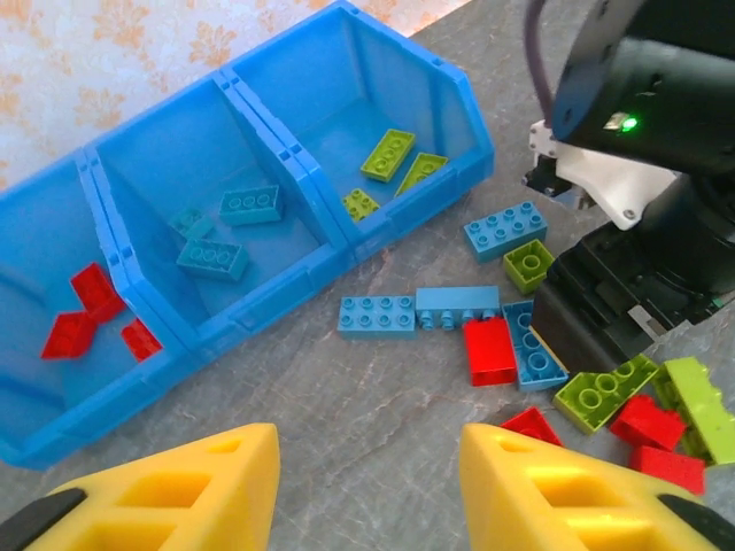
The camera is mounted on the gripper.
Would the gripper fingertips be able to reach the light blue brick at <448, 309> by moving at most 10 centimeters in a straight line?
[A] No
[B] Yes
-> [A] No
Gripper fingertips to the red studded plastic brick at <488, 341>, straight line: more than 42 centimeters?
[A] No
[B] Yes
-> [A] No
